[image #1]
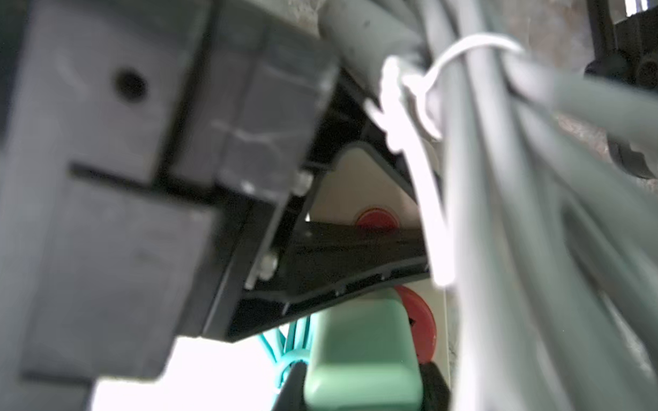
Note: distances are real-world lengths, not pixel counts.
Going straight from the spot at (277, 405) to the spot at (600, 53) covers 15.6 centimetres.
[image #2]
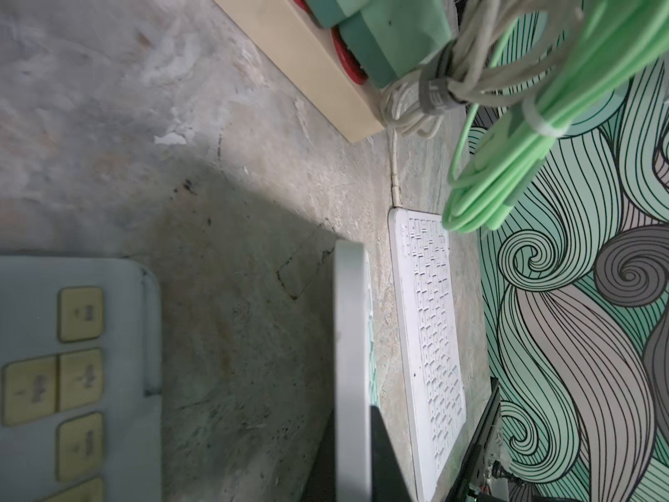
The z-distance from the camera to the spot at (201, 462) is 10.7 centimetres.
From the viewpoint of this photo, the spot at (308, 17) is 13.5 centimetres away.
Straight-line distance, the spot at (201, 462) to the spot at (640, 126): 69.8 centimetres.
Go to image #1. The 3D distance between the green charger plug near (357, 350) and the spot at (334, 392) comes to 1.0 centimetres.
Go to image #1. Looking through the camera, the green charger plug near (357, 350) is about 8.3 centimetres away.
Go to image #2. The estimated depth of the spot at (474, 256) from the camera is 50.2 centimetres.
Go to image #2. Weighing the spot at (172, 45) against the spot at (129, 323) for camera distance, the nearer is the spot at (129, 323).
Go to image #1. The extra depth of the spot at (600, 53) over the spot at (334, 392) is 5.0 centimetres.
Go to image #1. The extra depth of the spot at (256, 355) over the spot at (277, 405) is 9.6 centimetres.
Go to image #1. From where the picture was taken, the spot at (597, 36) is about 12.9 centimetres away.
